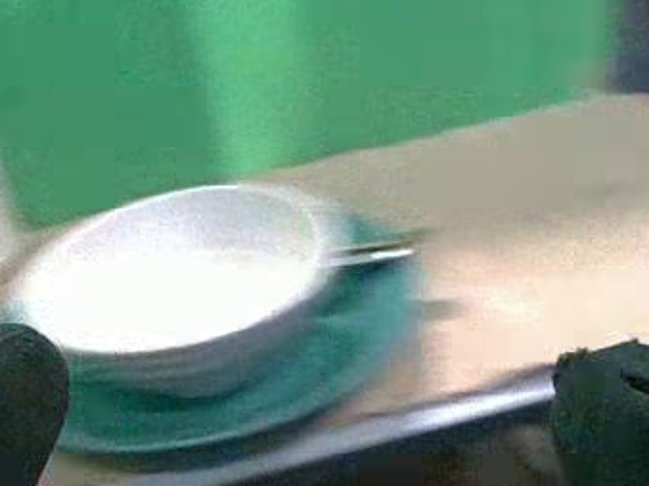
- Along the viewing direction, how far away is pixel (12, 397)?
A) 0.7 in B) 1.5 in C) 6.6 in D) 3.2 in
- D
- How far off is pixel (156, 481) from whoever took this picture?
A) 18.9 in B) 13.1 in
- B
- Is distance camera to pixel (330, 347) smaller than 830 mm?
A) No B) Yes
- B
